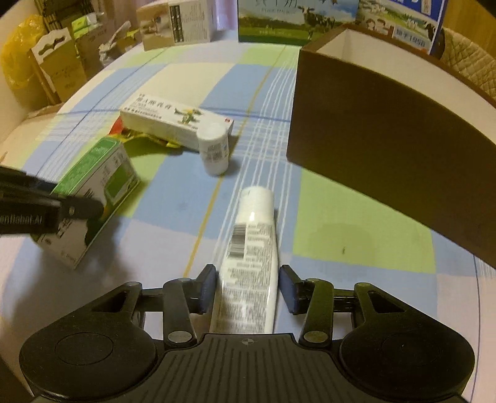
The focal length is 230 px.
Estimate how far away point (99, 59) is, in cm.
79.3
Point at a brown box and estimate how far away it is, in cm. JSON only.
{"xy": [387, 148], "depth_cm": 15.8}
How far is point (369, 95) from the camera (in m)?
0.13
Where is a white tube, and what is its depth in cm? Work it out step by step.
Pixel: (253, 257)
Edges: (222, 257), (278, 264)
Apparent size = √((278 - 222)² + (264 - 257)²) = 56 px
True size ≈ 3.5 cm
Distance = focal length × true size / apparent size = 230 × 3.5 / 56 = 14.4 cm
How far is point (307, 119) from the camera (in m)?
0.18
